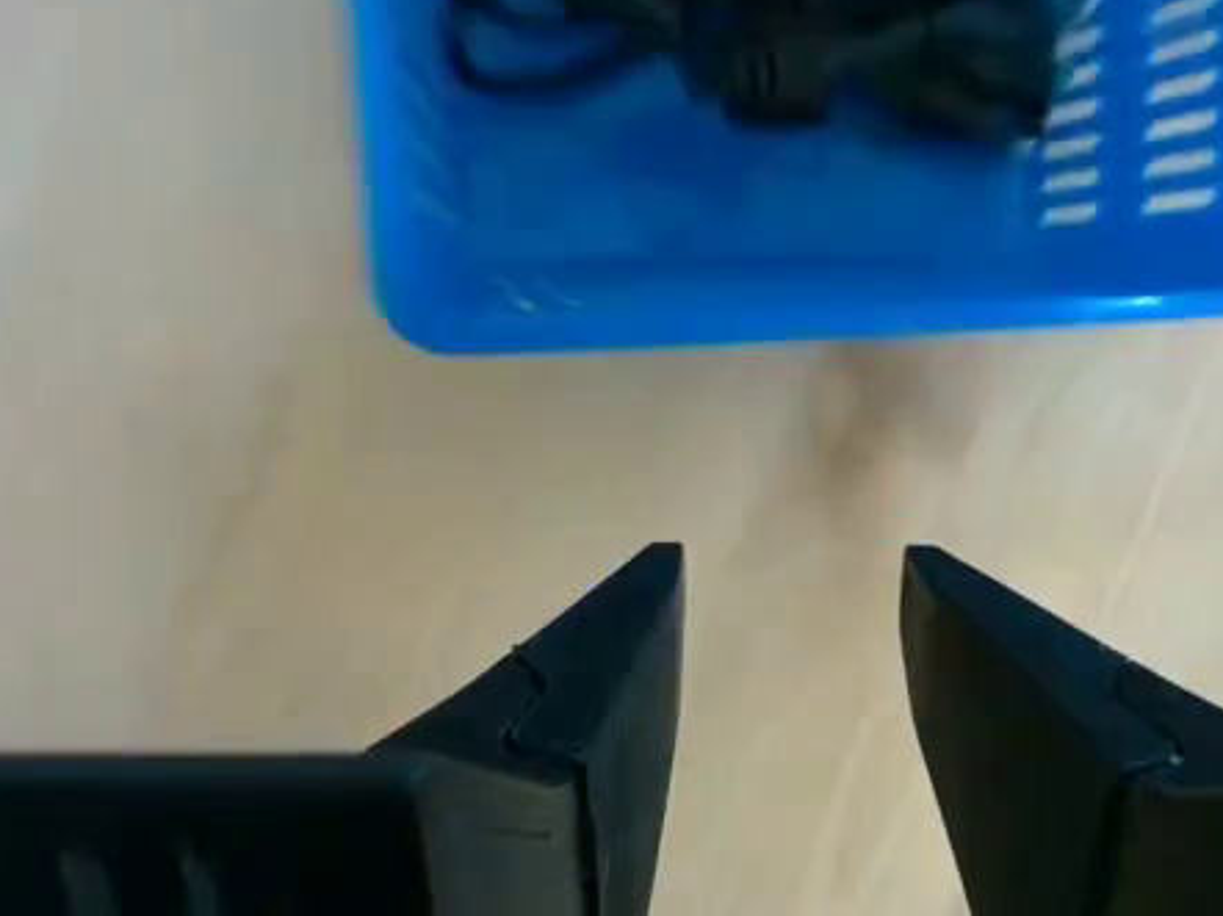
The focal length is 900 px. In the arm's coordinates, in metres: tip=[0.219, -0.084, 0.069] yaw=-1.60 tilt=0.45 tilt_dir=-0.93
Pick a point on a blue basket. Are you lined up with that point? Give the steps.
Blue basket: pixel (596, 222)
Going straight down, the gripper lands at: (620, 492)
Gap right in the image ~ -0.006 m
Gap up in the image ~ 0.054 m
Image right, in the arm's axes = (cos(yaw), sin(yaw)) = (cos(-1.60), sin(-1.60)) = (-0.029, -1.000)
Image up, in the arm's axes = (-sin(yaw), cos(yaw)) = (1.000, -0.029)
Move = gap right * image right + gap up * image up = -0.006 * (-0.029, -1.000) + 0.054 * (1.000, -0.029) = (0.054, 0.004) m
Target = tip + move = (0.219, -0.084) + (0.054, 0.004) = (0.273, -0.080) m
Length of the move = sqrt(0.054**2 + 0.004**2) = 0.054 m
Lined up (within 0.02 m)? 0.054 >= 0.02, so no
